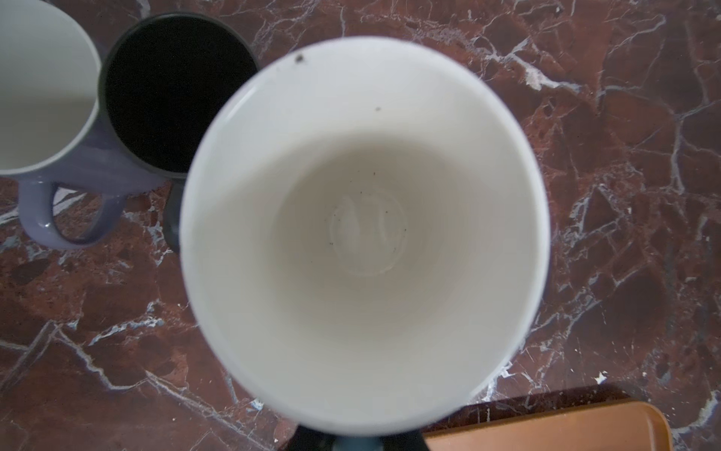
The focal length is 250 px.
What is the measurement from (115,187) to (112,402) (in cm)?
16.0

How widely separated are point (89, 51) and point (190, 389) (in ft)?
0.74

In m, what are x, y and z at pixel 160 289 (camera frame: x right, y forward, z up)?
(-0.164, 0.209, -0.050)

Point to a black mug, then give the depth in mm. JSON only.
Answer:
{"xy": [175, 89], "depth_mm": 163}

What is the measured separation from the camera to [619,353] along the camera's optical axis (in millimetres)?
258

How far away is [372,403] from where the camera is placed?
63 mm

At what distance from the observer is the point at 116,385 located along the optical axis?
0.659ft

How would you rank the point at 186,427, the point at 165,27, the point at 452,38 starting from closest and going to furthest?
1. the point at 165,27
2. the point at 186,427
3. the point at 452,38

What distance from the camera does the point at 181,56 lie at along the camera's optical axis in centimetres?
14.8

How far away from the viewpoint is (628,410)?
9.89 inches

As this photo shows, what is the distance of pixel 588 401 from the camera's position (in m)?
0.25

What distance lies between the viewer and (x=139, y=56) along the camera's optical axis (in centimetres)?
13.5

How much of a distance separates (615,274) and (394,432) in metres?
0.33

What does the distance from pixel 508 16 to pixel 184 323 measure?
415 millimetres

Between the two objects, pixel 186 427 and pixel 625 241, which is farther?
pixel 625 241

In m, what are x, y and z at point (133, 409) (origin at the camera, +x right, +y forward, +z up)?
(-0.180, 0.201, -0.138)

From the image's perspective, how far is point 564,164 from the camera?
26.3cm

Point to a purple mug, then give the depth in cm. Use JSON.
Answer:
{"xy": [77, 171], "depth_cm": 14.2}

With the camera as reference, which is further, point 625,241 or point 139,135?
point 625,241
